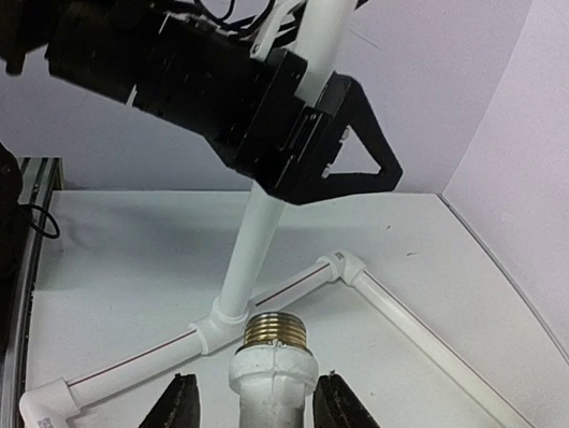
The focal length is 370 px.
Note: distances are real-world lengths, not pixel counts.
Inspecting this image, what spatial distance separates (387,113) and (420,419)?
1.496 ft

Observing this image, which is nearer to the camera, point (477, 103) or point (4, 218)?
point (4, 218)

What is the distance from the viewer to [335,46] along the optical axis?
18.3cm

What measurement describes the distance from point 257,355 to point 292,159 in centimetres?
10.5

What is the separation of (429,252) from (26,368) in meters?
0.569

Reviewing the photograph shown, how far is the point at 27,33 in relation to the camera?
5.34 inches

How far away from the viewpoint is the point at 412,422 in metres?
0.329

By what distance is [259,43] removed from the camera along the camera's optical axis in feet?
0.574

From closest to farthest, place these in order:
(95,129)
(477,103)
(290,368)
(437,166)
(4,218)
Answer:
(290,368) < (4,218) < (95,129) < (477,103) < (437,166)

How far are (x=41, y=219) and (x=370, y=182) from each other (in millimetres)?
389

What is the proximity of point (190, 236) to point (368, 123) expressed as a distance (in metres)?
0.324

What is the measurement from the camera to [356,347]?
0.390 m

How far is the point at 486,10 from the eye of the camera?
1.642ft

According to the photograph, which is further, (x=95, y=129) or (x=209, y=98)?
(x=95, y=129)

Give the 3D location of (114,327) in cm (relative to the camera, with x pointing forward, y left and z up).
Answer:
(32.4, 16.5, -11.2)

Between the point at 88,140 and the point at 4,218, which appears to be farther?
the point at 88,140

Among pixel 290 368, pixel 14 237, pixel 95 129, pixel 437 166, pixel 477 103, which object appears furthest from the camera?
pixel 437 166

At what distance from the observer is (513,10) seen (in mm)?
513

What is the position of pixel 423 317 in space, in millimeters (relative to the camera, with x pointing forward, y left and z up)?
(452, -184, -136)

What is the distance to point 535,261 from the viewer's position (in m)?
0.565

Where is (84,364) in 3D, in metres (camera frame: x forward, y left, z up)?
(0.284, 0.180, -0.139)

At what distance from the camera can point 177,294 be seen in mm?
381

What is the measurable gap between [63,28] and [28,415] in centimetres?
28.0
